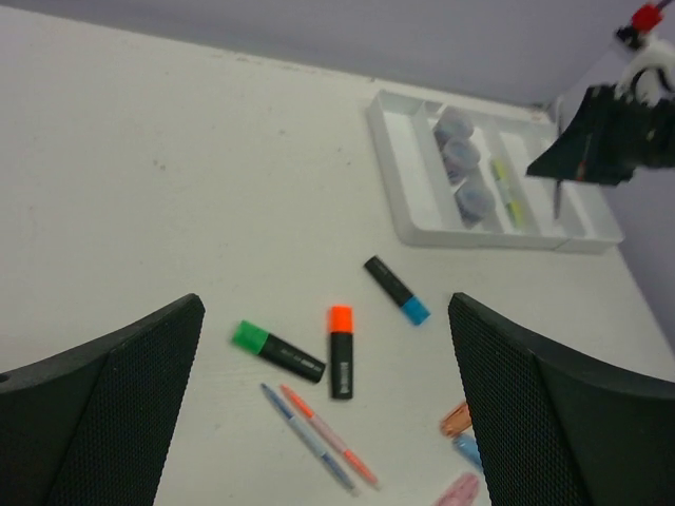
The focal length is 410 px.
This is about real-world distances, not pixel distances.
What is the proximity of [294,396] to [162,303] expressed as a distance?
0.557ft

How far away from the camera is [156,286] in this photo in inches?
17.13

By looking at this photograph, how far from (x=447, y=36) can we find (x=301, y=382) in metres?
0.65

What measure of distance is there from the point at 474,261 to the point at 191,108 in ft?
1.51

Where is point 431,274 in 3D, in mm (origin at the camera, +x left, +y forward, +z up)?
(-123, 579, -26)

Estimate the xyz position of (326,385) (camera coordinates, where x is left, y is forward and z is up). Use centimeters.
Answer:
(1.9, 45.1, -14.2)

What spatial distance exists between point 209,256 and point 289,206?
129 millimetres

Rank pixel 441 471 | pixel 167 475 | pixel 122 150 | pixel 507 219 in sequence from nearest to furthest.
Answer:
pixel 167 475, pixel 441 471, pixel 122 150, pixel 507 219

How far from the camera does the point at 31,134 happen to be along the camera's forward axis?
1.517ft

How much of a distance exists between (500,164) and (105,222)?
0.63 meters

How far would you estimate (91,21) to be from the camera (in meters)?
0.59

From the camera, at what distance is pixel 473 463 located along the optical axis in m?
0.47

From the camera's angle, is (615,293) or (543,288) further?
(615,293)

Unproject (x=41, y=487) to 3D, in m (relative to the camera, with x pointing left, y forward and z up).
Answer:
(0.055, 0.074, -0.042)

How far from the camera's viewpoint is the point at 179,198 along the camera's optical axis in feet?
1.62

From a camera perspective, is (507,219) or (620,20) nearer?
(507,219)

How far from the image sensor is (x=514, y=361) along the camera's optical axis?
10.1 cm

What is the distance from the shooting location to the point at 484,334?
119 millimetres

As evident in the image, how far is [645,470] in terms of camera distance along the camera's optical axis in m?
0.06

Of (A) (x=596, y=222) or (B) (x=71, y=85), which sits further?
(A) (x=596, y=222)

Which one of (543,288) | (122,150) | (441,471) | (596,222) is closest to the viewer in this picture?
(441,471)

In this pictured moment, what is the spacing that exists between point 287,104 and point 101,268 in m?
0.36

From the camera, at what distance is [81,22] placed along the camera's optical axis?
22.17 inches
